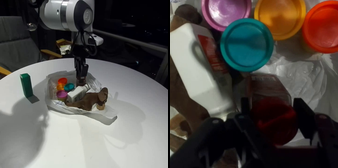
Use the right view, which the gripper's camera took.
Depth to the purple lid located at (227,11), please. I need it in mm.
176 mm
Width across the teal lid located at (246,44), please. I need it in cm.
4.9 cm
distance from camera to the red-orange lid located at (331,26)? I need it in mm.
172 mm
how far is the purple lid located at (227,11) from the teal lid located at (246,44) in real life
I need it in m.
0.045 m
